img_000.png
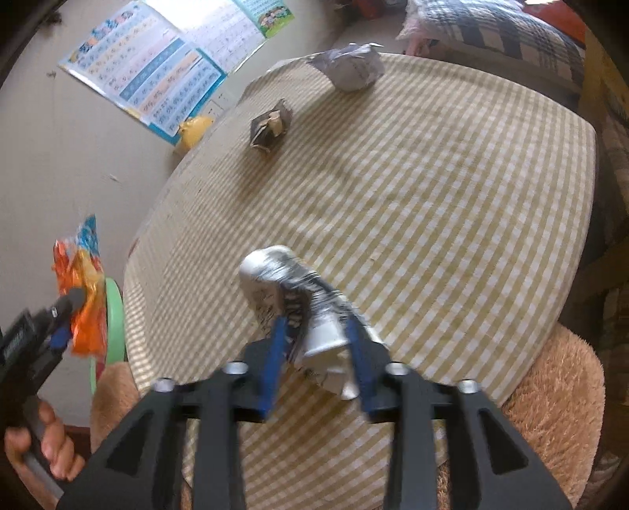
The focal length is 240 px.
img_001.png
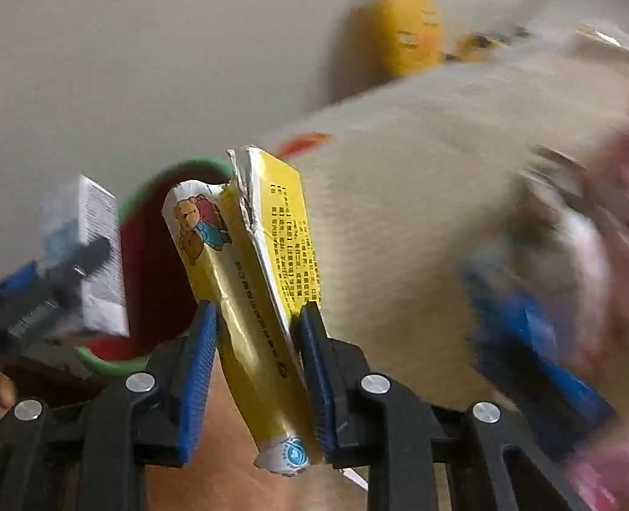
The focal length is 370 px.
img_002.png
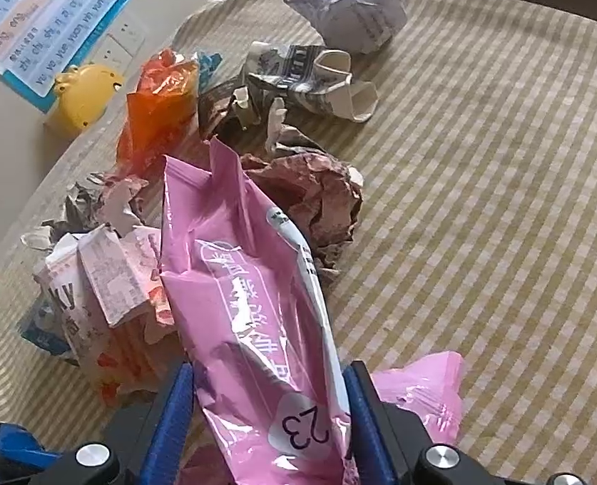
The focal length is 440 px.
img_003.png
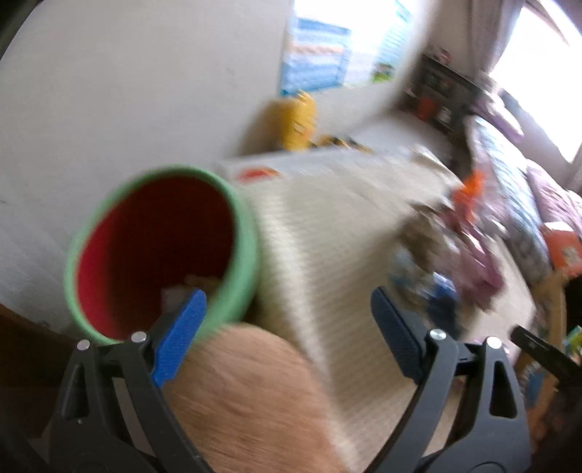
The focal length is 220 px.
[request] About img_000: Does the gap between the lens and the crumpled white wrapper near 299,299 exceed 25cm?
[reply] No
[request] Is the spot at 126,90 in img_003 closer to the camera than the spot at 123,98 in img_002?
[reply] Yes
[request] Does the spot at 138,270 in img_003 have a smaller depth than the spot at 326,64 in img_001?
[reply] Yes
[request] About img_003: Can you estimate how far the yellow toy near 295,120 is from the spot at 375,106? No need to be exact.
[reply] Approx. 109cm
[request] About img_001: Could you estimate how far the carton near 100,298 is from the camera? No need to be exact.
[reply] Approx. 20cm
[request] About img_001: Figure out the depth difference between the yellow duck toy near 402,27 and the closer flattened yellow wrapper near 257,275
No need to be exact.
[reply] Approx. 49cm
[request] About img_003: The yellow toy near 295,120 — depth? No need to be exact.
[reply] Approx. 65cm
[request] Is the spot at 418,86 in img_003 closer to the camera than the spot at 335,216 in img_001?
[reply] No
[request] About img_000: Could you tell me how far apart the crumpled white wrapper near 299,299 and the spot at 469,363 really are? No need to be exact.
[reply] Approx. 10cm
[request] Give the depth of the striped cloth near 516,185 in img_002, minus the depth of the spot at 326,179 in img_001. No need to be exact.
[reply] -15cm
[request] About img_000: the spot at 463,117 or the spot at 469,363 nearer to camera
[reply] The spot at 469,363
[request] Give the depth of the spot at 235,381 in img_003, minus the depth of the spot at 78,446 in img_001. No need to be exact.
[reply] 6cm
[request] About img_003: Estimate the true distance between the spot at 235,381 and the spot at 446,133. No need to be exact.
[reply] Approx. 268cm
